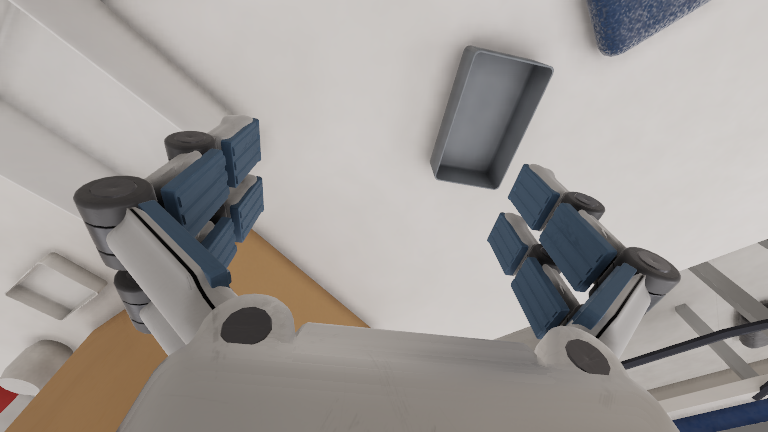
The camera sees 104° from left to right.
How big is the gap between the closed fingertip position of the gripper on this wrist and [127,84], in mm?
460

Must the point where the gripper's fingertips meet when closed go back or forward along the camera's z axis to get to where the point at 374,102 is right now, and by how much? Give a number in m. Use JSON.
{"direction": "forward", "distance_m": 0.402}

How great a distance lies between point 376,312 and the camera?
35.27 inches

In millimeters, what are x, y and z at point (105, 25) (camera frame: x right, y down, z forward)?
(-402, -275, 434)

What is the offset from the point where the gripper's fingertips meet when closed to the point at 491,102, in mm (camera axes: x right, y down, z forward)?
(194, -193, 402)

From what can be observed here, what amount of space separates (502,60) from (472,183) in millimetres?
215

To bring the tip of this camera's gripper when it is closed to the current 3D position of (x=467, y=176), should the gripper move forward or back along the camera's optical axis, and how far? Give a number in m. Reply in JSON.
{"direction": "forward", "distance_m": 0.452}

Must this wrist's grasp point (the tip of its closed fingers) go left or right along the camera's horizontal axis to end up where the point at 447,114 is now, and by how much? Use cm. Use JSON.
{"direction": "right", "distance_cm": 11.1}

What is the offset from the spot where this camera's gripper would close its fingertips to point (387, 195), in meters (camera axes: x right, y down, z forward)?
(0.006, -0.031, 0.516)

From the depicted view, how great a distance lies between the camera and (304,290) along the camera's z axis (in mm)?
755

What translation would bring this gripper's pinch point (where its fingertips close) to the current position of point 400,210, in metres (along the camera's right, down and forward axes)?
(0.036, 0.002, 0.539)

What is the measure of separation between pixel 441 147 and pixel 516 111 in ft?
0.507

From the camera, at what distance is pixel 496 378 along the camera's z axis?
1.91 inches

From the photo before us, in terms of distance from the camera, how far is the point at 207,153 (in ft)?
0.315

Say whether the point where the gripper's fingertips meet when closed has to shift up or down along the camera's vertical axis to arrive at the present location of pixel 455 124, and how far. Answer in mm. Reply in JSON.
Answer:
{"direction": "up", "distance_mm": 160}

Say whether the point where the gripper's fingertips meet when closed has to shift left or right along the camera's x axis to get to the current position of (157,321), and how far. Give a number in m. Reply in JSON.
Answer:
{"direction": "left", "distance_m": 0.064}

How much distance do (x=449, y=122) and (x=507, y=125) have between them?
13.6 cm

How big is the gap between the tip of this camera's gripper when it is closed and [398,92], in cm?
44.5

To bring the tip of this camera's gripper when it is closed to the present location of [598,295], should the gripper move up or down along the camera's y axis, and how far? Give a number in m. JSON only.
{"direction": "down", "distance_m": 0.034}

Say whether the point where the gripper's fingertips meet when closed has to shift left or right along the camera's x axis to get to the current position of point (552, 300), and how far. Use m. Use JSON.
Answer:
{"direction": "right", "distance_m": 0.061}
